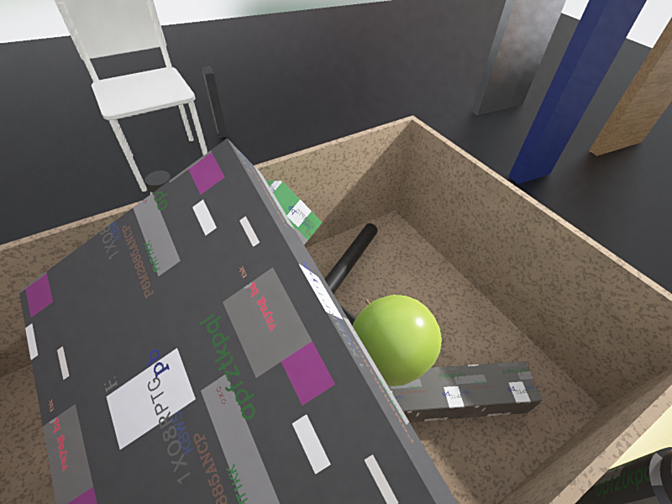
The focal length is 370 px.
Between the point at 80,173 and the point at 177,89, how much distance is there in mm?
824

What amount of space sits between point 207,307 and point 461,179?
361 mm

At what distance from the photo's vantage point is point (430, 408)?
1.228 ft

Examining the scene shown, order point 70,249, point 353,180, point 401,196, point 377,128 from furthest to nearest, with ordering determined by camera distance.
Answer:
point 401,196, point 353,180, point 377,128, point 70,249

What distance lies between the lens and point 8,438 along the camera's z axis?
383mm

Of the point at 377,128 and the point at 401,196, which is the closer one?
the point at 377,128

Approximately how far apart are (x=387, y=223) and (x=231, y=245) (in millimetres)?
402

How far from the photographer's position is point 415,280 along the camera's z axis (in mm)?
531

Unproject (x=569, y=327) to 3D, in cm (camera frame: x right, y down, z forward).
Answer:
(26.2, 8.4, 41.3)

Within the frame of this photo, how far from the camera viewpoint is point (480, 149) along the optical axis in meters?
2.45

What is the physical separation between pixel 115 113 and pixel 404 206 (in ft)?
5.67

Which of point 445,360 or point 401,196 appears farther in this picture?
point 401,196

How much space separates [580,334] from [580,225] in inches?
74.98

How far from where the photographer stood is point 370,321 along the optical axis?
0.32 meters

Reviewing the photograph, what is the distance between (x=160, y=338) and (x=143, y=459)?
69 mm

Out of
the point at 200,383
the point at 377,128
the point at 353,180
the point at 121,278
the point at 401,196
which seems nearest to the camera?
the point at 200,383

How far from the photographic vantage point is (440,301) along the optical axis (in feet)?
1.67

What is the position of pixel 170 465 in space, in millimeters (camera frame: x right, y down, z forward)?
(-94, 121, 209)

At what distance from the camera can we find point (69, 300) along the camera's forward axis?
0.27m

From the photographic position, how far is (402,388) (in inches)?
15.24

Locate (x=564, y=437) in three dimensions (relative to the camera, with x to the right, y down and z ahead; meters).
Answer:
(0.245, 0.199, 0.396)

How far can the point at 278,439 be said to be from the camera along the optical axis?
0.641 feet
